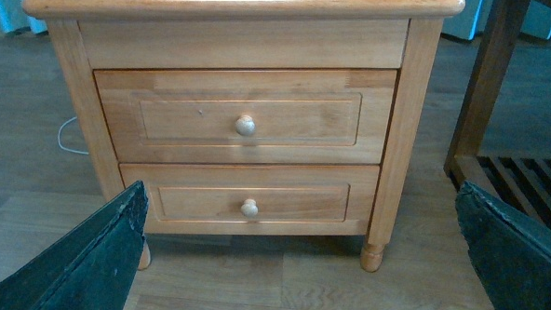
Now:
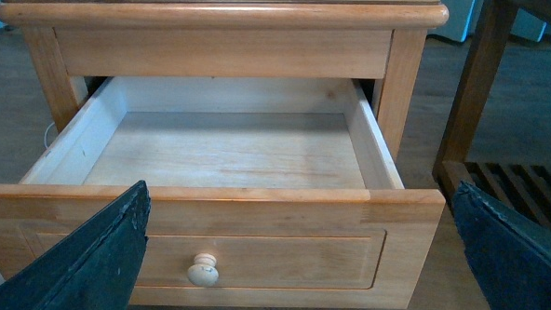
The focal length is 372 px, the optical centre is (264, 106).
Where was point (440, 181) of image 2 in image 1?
[452, 176]
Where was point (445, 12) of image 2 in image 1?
[461, 0]
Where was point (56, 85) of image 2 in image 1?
[78, 78]
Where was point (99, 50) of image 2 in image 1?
[120, 43]
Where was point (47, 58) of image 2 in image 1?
[69, 51]
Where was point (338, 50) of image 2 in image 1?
[355, 40]
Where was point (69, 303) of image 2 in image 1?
on the gripper
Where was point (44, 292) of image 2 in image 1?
on the gripper
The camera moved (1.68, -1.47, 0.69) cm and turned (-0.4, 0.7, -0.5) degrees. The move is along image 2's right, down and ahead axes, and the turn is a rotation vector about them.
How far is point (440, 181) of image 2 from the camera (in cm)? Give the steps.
In image 1: (452, 176)
Lens distortion: small
Corrected for the turn = (452, 176) rotated by (0.4, -0.7, 0.5) degrees = (445, 175)
Parallax in y = 175 − 181 = -6 px, too small to triangulate
Estimated depth ≈ 84.4 cm
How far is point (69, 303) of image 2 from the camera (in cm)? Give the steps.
In image 1: it moves with the camera, so can't triangulate
Estimated depth ≈ 6.7 cm
